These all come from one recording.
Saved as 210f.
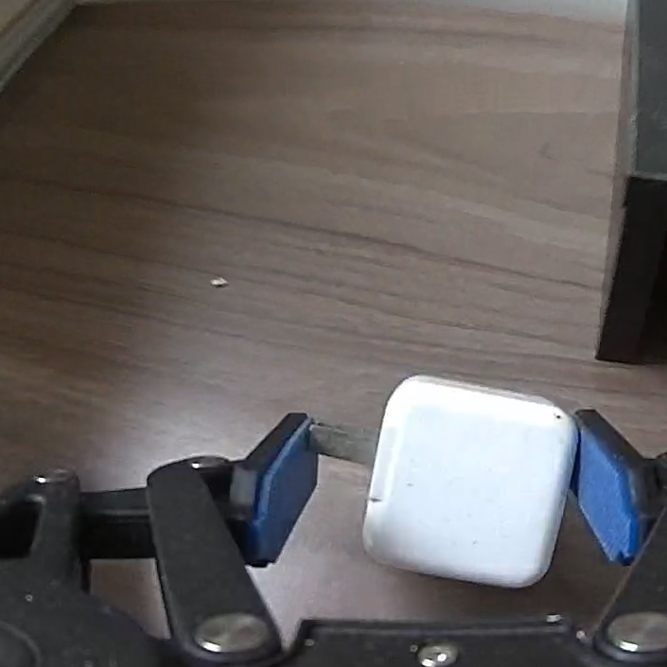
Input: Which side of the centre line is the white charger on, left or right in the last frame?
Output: right
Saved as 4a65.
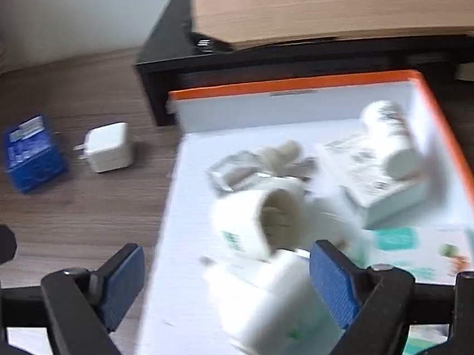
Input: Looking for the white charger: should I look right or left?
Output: left
